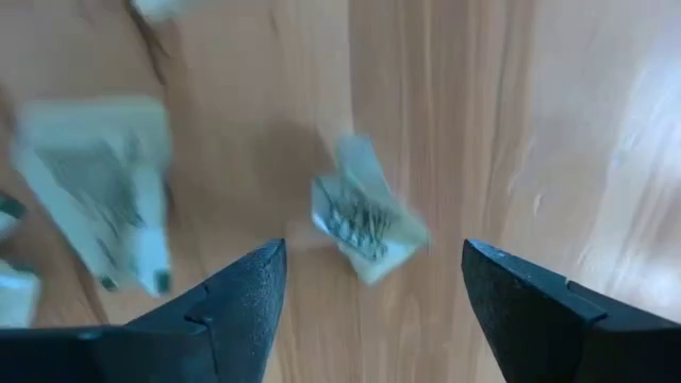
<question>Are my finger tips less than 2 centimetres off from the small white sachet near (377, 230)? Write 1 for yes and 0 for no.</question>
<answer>1</answer>
